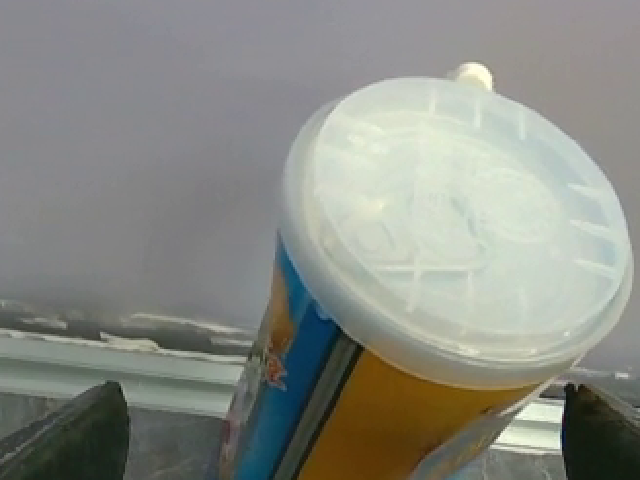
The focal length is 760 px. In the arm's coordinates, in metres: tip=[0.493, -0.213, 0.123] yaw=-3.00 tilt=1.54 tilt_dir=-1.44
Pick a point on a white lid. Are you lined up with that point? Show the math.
White lid: pixel (453, 229)
Spot straight below the gripper: (341, 410)
Offset right in the picture ≈ 0.012 m
Offset up in the picture ≈ 0.015 m
Picture right, in the arm's axes = (cos(yaw), sin(yaw)) = (cos(-3.00), sin(-3.00)) = (-0.990, -0.141)
Picture up, in the arm's axes = (-sin(yaw), cos(yaw)) = (0.141, -0.990)
Move = offset right × picture right + offset up × picture up = 0.012 × (-0.990, -0.141) + 0.015 × (0.141, -0.990) = (-0.010, -0.017) m
Goal = tip + move = (0.493, -0.213) + (-0.010, -0.017) = (0.483, -0.230) m
Length of the move = √((-0.010)² + (-0.017)²) = 0.01972 m
Lined up (within 0.02 m)? 0.01972 < 0.02, so yes
